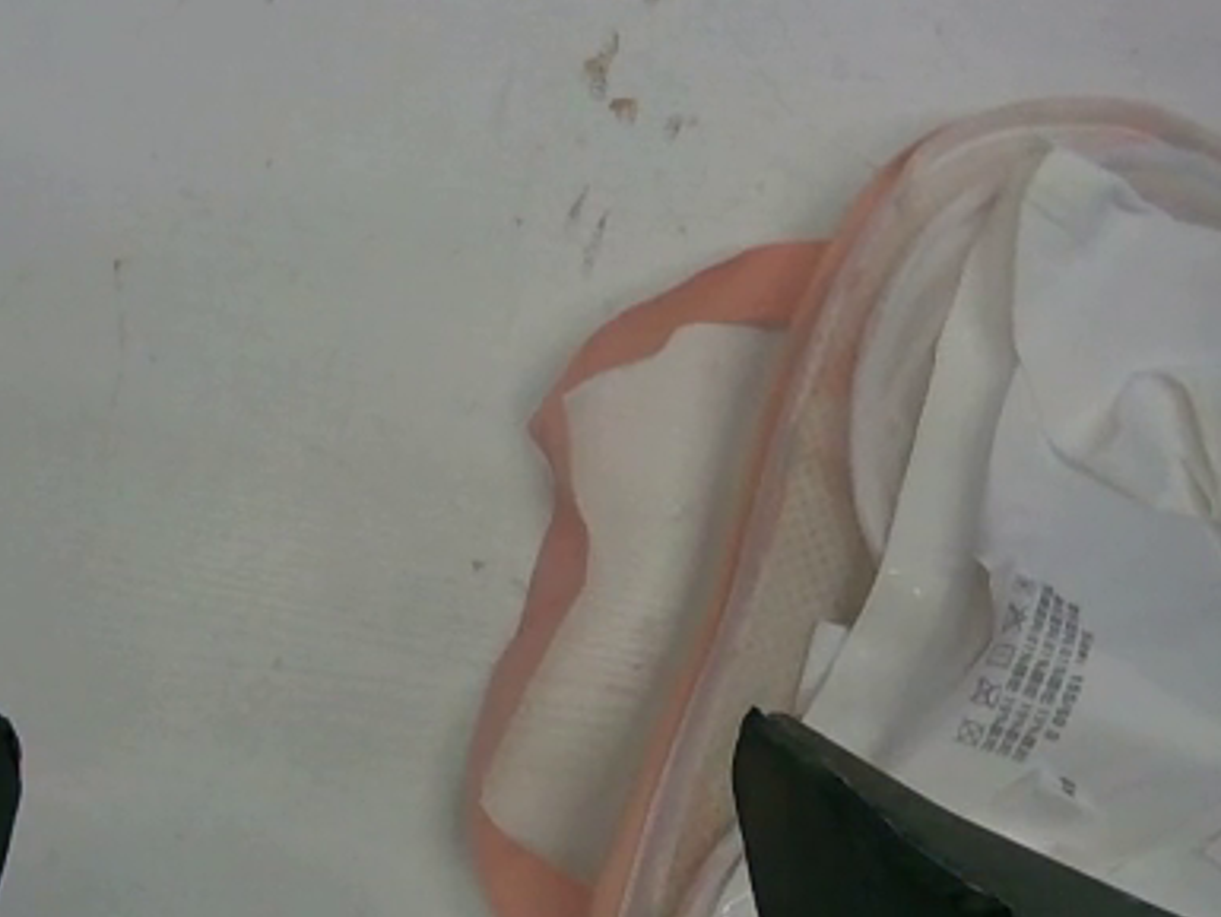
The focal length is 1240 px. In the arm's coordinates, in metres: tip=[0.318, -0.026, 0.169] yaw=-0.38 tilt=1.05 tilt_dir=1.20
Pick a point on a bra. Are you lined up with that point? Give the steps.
Bra: at (1140, 493)
Spot straight below the gripper: (433, 767)
Error right in the picture ≈ 0.163 m
Error up in the picture ≈ 0.061 m
Picture right, in the arm's axes = (cos(yaw), sin(yaw)) = (cos(-0.38), sin(-0.38)) = (0.929, -0.371)
Picture up, in the arm's axes = (-sin(yaw), cos(yaw)) = (0.371, 0.929)
Move = error right × picture right + error up × picture up = 0.163 × (0.929, -0.371) + 0.061 × (0.371, 0.929) = (0.174, -0.004) m
New position = tip + move = (0.318, -0.026) + (0.174, -0.004) = (0.492, -0.030) m
Length of the move = √(0.174² + (-0.004)²) = 0.174 m
Lined up (within 0.02 m)? 0.174 ≥ 0.02, so no
